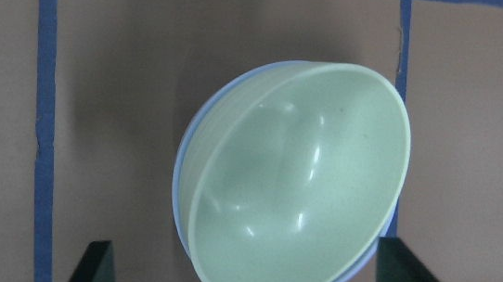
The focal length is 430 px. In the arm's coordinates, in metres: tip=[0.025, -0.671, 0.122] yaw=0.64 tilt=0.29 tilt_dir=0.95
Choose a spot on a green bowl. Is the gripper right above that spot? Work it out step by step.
Green bowl: pixel (291, 166)
Where the gripper would land: (180, 181)
Gap right in the image: about 0.071 m
Gap up in the image: about 0.007 m
Image right, in the arm's axes = (cos(yaw), sin(yaw)) = (cos(0.64), sin(0.64)) = (0.802, 0.597)
Image up, in the arm's axes = (-sin(yaw), cos(yaw)) = (-0.597, 0.802)
Move = gap right * image right + gap up * image up = 0.071 * (0.802, 0.597) + 0.007 * (-0.597, 0.802) = (0.053, 0.048) m
New position = tip + move = (0.025, -0.671) + (0.053, 0.048) = (0.078, -0.623) m
Distance to move = sqrt(0.053^2 + 0.048^2) = 0.072 m
Lined up (within 0.02 m)? 0.072 >= 0.02, so no
